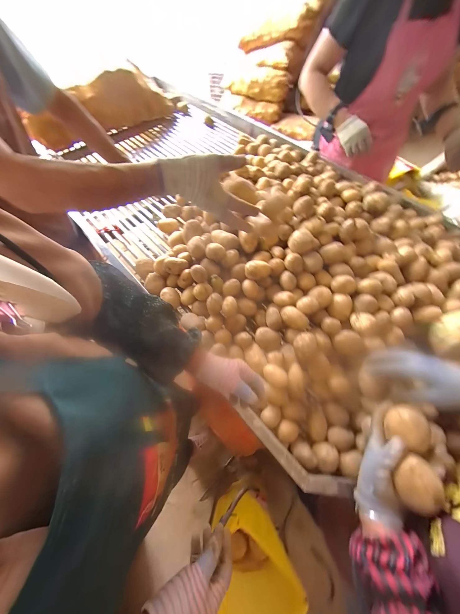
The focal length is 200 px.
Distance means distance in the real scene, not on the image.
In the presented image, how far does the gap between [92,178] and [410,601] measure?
28.72 inches

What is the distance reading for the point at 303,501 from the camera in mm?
961

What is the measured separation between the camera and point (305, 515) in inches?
35.48

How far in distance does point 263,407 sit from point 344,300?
350 mm

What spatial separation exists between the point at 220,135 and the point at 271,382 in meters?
1.27

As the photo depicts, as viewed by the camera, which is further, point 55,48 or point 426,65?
point 426,65

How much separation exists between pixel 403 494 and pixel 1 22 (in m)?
1.26

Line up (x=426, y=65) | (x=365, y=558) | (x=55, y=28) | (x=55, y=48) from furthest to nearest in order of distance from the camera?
(x=426, y=65), (x=55, y=48), (x=55, y=28), (x=365, y=558)

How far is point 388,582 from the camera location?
0.25 meters

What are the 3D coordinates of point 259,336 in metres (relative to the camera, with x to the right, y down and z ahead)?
(0.081, 0.081, 0.538)

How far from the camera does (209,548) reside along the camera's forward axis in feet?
1.04

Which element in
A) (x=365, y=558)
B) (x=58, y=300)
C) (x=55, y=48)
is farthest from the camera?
(x=55, y=48)

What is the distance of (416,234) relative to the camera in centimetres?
62.2

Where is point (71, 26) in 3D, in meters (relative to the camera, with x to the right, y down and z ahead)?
(-0.336, -0.593, 0.420)

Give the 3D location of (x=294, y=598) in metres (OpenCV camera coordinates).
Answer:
(0.134, 0.607, 0.413)

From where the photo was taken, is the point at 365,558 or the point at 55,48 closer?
the point at 365,558

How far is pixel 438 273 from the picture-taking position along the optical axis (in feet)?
1.87

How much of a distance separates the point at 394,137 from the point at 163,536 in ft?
6.61

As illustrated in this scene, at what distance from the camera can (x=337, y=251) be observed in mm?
573

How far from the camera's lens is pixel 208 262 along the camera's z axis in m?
0.61

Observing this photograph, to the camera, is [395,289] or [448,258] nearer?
[395,289]

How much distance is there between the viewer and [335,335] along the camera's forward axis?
0.50m

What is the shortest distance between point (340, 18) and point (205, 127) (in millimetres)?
654
